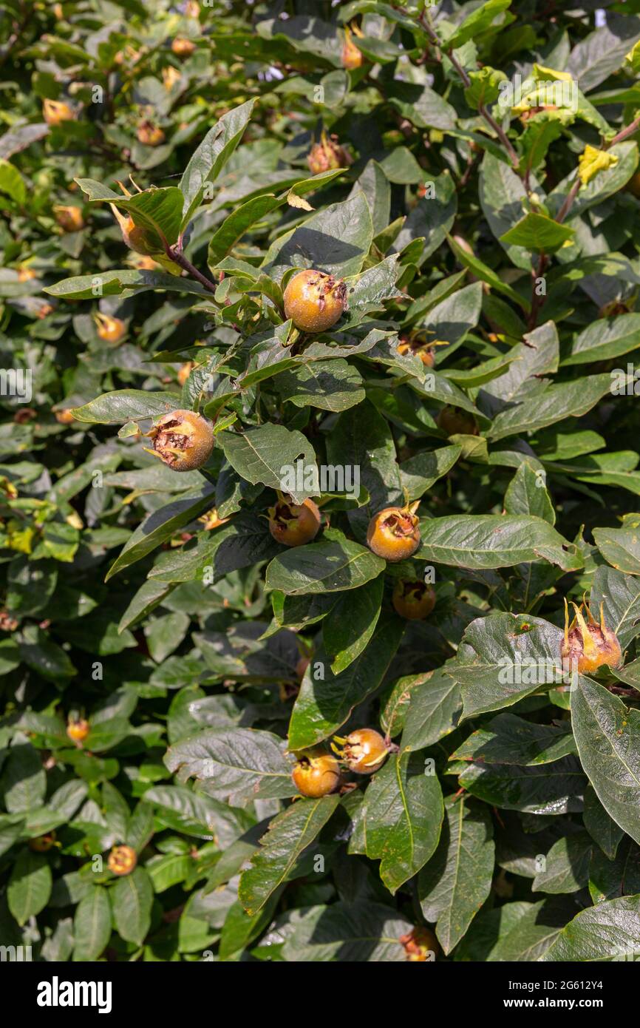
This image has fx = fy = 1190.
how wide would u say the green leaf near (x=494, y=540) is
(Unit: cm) 3.1 centimetres
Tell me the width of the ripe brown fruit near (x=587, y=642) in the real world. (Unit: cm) 3.1 centimetres
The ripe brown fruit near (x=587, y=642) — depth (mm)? 653 millimetres
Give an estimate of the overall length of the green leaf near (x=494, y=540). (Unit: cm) 8.8 centimetres
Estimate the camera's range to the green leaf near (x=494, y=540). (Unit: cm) 68.4 centimetres
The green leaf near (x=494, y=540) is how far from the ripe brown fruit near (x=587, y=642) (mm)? 78 millimetres
